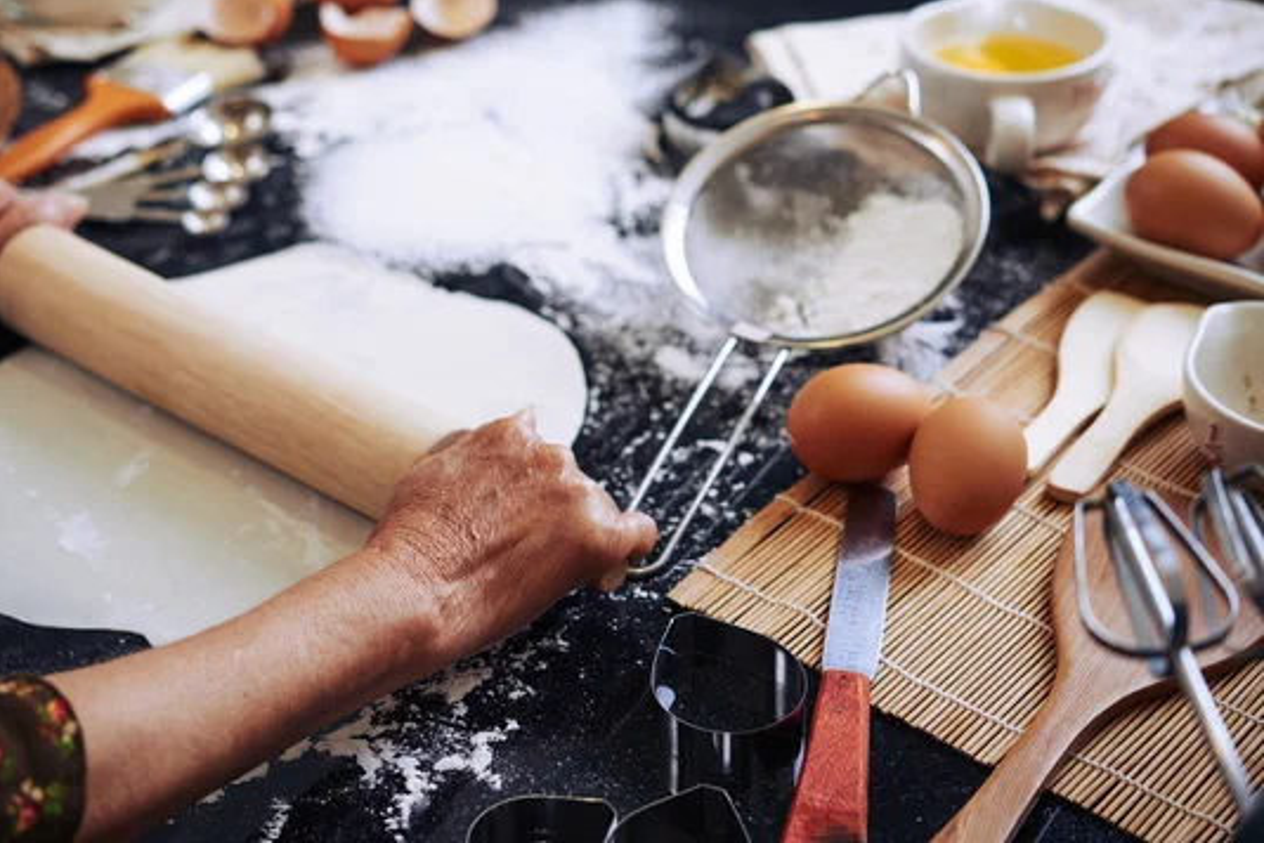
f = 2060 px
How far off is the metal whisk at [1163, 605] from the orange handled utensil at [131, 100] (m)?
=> 0.744 m
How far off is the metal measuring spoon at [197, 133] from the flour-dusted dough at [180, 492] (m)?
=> 0.337 m
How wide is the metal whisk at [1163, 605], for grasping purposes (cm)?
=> 5.6 cm
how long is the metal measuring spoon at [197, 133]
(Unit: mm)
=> 138 mm
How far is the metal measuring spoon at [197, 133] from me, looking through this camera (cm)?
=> 127.3 cm
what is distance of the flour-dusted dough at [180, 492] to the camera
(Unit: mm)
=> 1010 mm
